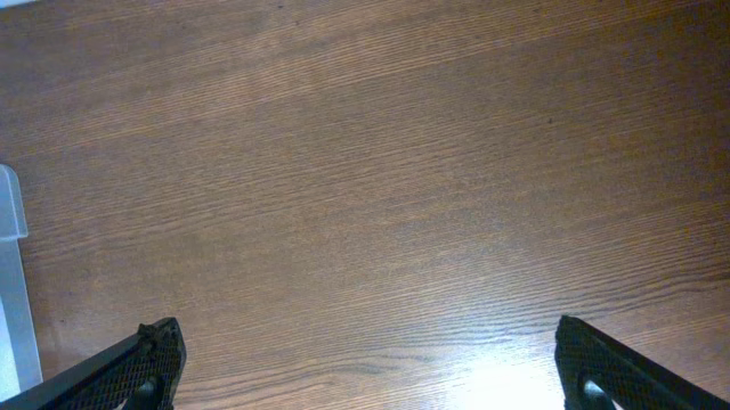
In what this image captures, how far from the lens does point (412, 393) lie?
341 millimetres

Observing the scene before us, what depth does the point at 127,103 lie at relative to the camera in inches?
13.89

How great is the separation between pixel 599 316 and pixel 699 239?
122 mm

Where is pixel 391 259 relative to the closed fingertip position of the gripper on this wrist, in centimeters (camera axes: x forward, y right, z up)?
(25.2, 2.8, -1.7)

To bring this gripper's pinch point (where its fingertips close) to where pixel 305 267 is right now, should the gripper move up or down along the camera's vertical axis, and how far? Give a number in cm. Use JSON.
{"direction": "down", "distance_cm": 2.5}

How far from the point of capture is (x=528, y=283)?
346 mm

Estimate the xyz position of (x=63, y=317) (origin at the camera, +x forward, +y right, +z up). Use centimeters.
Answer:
(34.2, -27.9, -10.6)

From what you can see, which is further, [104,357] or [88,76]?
[88,76]

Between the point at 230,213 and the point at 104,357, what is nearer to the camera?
the point at 104,357

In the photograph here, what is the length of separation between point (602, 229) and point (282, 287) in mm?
308

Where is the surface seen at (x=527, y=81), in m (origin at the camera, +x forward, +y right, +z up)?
(0.356, 0.161, 0.118)

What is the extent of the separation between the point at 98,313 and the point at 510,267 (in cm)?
38.8

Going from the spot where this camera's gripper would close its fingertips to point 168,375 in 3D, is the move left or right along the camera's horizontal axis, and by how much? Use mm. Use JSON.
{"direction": "left", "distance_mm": 48}

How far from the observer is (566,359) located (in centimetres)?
8.7

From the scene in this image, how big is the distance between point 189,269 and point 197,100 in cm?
16.1

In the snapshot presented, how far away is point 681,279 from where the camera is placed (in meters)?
0.35

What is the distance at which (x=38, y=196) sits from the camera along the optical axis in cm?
34.8

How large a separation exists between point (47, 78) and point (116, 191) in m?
0.13

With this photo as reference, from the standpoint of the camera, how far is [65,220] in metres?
0.35

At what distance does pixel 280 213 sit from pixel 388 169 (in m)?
0.11

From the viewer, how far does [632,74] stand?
357mm

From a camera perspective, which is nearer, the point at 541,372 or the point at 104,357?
the point at 104,357

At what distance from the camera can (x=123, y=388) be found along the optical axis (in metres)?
0.08

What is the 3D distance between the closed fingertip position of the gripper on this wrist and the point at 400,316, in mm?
262

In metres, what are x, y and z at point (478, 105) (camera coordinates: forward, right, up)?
(0.355, 0.112, 0.095)
